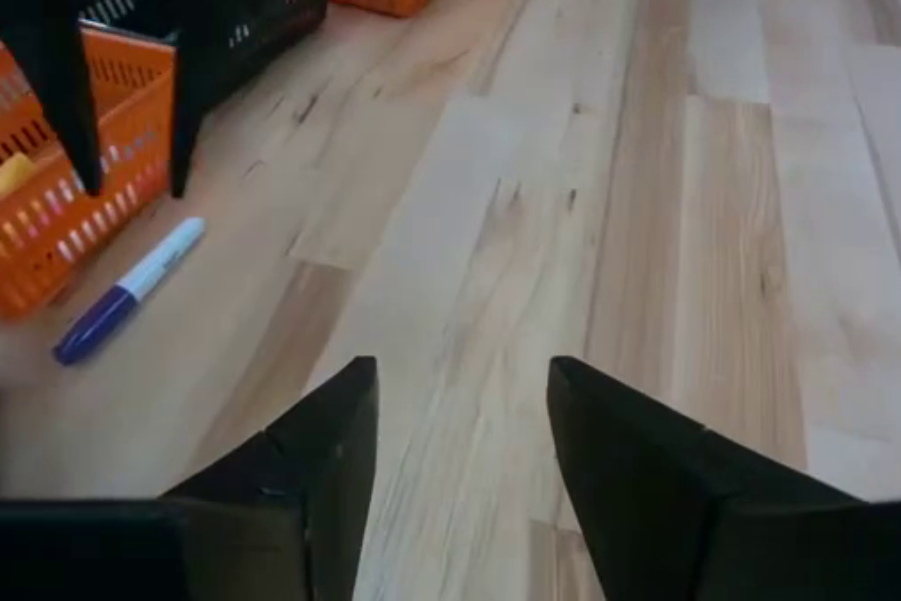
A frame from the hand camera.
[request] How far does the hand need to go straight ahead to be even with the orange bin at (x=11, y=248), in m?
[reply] ~0.123 m
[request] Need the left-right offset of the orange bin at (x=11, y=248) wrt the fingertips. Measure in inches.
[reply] 6.8 in left
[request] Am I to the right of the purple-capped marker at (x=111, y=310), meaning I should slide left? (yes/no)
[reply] yes
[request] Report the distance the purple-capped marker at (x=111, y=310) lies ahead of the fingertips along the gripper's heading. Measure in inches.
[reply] ~4.9 in
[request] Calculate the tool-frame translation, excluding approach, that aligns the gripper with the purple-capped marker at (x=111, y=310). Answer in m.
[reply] 0.138 m left, then 0.036 m down
